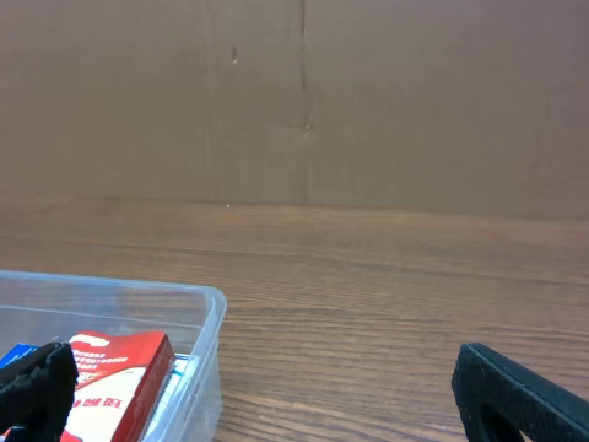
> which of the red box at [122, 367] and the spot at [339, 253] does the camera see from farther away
The spot at [339, 253].
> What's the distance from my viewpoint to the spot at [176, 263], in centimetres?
50.2 cm.
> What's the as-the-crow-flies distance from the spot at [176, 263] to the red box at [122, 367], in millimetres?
268 mm.
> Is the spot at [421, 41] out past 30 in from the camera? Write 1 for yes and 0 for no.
0
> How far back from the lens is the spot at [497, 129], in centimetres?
56.1 cm.
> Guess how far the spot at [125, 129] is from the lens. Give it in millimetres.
647 mm.
